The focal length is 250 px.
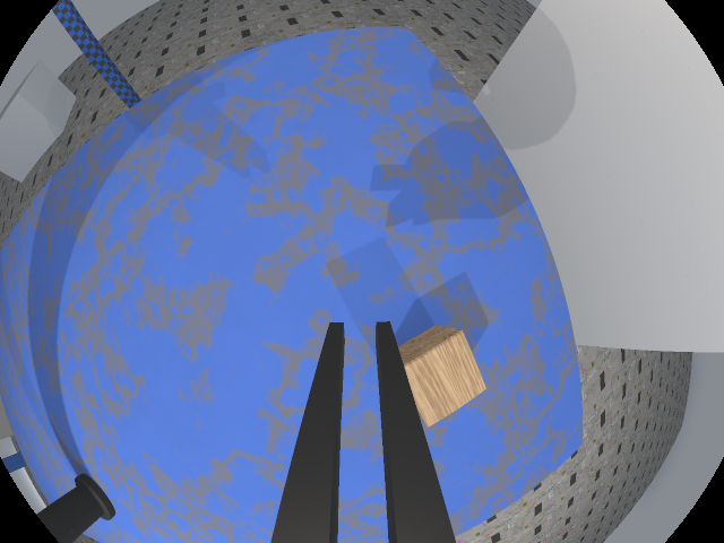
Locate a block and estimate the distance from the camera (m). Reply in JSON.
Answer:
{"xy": [441, 372], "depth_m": 0.159}

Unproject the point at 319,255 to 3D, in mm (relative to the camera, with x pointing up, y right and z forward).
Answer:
(14, -36, 215)

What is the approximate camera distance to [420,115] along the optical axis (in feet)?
0.818

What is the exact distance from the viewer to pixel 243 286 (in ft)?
0.671

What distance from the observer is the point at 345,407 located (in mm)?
199

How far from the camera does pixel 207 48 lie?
956 mm

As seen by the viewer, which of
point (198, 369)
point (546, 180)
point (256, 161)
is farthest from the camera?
point (546, 180)

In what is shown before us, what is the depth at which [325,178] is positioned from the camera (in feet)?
0.741

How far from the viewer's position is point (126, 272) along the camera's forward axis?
0.624 feet

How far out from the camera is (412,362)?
158mm

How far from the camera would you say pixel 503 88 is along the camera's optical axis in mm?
454

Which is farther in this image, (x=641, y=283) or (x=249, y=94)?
(x=641, y=283)

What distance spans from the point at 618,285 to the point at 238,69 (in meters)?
0.800

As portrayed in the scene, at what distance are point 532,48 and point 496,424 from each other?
702 millimetres

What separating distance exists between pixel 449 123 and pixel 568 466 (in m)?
1.865

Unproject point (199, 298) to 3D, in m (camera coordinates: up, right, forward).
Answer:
(-0.024, -0.149, 0.198)

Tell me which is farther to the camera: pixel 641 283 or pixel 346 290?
pixel 641 283

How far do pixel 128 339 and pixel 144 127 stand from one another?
10.88 inches
